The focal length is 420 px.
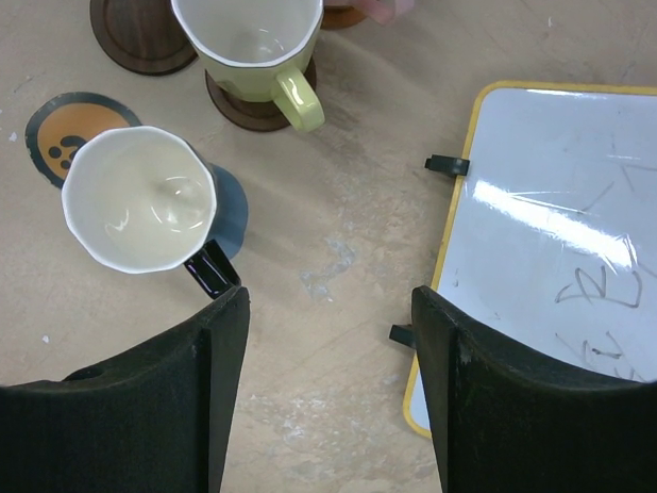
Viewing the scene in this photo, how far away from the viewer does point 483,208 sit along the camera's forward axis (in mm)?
336

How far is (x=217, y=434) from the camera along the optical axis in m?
0.11

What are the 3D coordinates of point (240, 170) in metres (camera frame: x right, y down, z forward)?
(-0.074, -0.063, 0.353)

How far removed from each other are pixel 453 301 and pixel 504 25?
251mm

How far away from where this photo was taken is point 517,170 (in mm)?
326

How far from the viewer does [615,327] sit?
0.29m

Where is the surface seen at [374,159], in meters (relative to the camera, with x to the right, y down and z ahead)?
(0.040, -0.076, 0.365)

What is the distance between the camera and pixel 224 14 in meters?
0.31

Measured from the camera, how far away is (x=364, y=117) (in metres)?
0.36

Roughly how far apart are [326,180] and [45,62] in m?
0.24

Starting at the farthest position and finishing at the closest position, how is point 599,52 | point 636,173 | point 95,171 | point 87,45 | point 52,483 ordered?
point 599,52
point 87,45
point 636,173
point 95,171
point 52,483

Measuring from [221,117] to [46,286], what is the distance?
0.20 meters

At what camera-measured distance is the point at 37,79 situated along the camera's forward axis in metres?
0.33

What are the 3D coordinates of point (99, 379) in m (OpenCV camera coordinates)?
(-0.039, 0.022, 0.070)

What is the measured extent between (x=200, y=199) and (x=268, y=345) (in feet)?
0.45

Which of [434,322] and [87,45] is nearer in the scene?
[434,322]

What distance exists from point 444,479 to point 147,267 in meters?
0.20

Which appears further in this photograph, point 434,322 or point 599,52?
point 599,52

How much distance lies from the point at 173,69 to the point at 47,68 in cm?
9.9

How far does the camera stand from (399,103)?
0.36 meters

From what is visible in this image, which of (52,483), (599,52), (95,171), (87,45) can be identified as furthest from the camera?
(599,52)

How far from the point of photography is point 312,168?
0.36 m

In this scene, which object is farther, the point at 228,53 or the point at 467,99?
the point at 467,99
